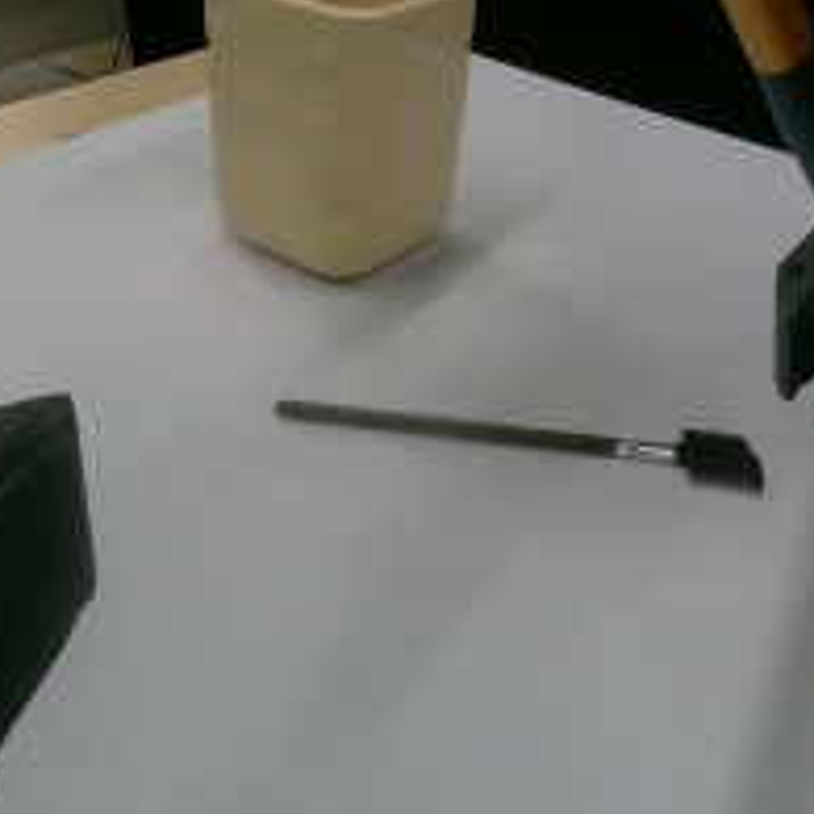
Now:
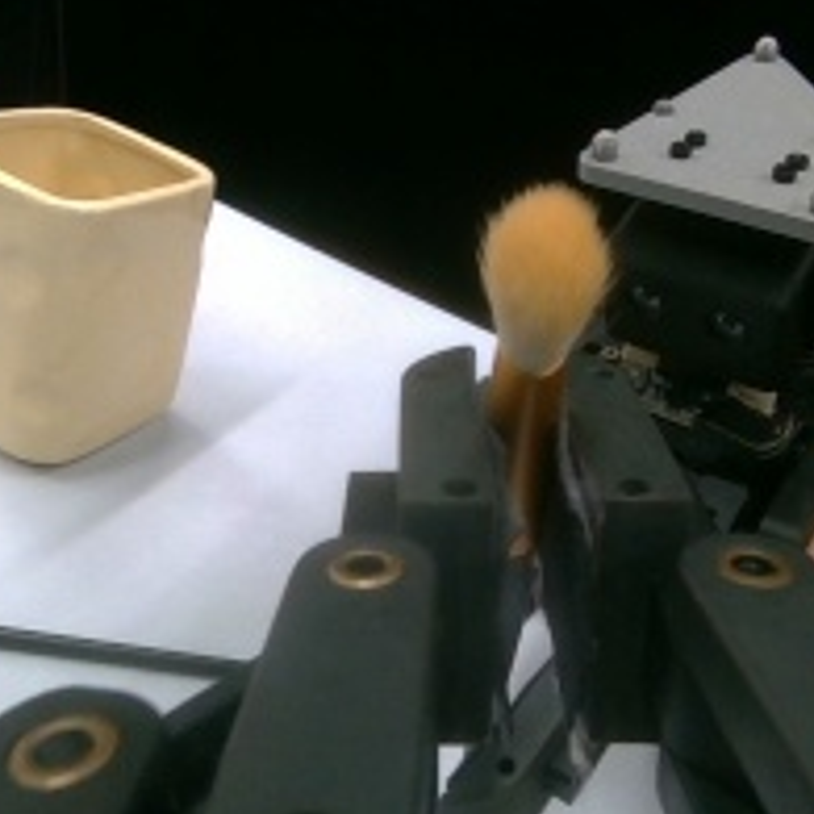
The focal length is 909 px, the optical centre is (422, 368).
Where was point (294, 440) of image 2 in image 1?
[563, 249]
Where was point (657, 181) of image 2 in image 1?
out of view
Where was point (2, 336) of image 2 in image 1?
[300, 154]
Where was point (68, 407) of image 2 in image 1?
[362, 219]
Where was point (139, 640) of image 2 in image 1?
[453, 417]
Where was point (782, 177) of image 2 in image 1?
out of view
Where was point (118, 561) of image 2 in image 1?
[422, 355]
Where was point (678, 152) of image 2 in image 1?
out of view
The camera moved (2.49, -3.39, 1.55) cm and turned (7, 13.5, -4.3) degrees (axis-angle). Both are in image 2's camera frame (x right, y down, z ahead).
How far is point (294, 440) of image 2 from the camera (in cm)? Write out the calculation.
In image 1: (563, 249)
Lens distortion: small
Corrected for the turn = (563, 249) rotated by (-7, -13.5, 4.3) degrees = (351, 364)
Parallax in y = 364 - 440 = -76 px
Pixels from centre = 364 - 368 = -4 px
Depth = (focal length * move down - pixels from centre * move ahead) / parallax = (909 * (-3.39) - (-4) * 1.55) / (-76) = (-3081.51 - (-6.2)) / (-76) = -3075.31 / (-76) = 40.5 cm
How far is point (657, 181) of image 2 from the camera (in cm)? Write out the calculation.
In image 1: out of view, so can't triangulate
Depth: about 19.3 cm
